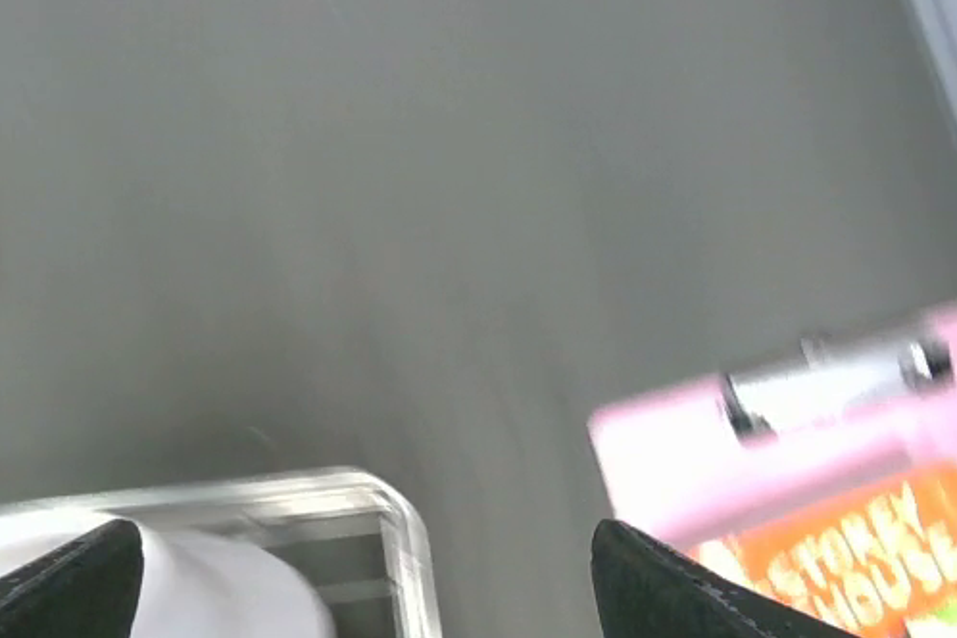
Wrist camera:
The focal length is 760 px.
### How far in front of the end effector tip, along its axis, is the pink clipboard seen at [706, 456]?
~13.4 centimeters

### How far in front of the end effector tip, along its axis, is the orange booklet?
~7.9 centimeters

### Give me the side offset to the orange booklet, measured from the fingertips.
right: 21.7 centimeters

### What's the left-right separation from the fingertips to the pink clipboard?
right: 15.3 centimeters

